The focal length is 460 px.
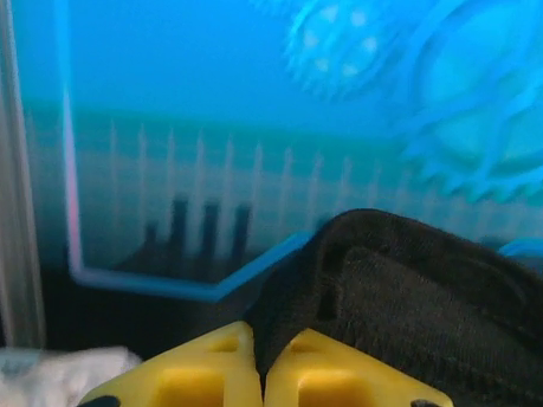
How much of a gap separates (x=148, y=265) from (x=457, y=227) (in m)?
0.424

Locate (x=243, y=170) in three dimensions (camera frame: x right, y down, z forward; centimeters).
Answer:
(-3.7, -4.2, 58.8)

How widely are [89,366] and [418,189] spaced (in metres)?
0.474

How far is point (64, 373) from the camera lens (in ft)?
1.869

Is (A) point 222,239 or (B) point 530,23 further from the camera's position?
(A) point 222,239

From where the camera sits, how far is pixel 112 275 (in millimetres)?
666

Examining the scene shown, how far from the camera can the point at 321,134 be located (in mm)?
564

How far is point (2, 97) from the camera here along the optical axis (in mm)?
536

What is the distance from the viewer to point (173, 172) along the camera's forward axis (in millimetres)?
593

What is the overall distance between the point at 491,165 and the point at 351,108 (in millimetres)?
188

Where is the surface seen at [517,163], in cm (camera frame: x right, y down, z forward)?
(30.2, -4.9, 56.9)

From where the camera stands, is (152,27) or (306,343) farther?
(152,27)

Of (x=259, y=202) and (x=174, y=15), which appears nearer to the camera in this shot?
(x=174, y=15)

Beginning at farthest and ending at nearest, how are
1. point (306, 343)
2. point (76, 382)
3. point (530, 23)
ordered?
1. point (76, 382)
2. point (530, 23)
3. point (306, 343)

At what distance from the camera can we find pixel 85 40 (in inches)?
20.68

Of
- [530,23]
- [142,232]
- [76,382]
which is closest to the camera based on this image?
[530,23]

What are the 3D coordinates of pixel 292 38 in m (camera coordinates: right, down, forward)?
(0.024, -0.188, 0.517)

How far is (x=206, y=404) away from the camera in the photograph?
7.5cm

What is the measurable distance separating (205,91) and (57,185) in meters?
0.243

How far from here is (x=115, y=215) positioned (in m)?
0.624

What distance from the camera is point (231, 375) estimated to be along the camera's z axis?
71 millimetres

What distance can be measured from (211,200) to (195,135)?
0.090m
